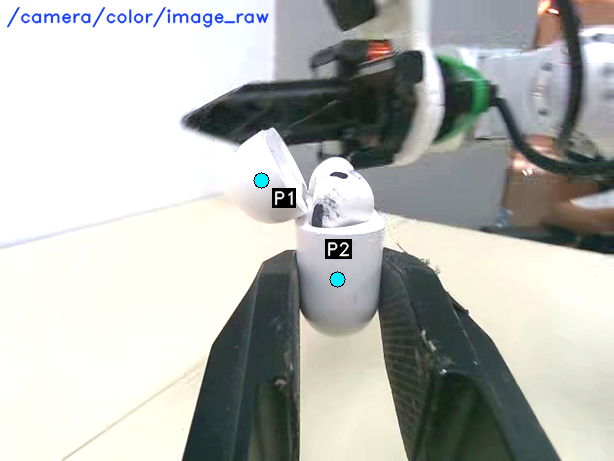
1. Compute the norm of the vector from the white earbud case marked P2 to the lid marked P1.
As the crow flies, the white earbud case marked P2 to the lid marked P1 is 1.1 in.
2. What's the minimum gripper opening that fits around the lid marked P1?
To fit around the lid marked P1, the fingers should spread 0.7 in.
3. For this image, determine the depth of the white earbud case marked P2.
The distance between the lens and the white earbud case marked P2 is 3.2 in.
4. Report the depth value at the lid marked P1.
The scene depth at the lid marked P1 is 3.3 in.
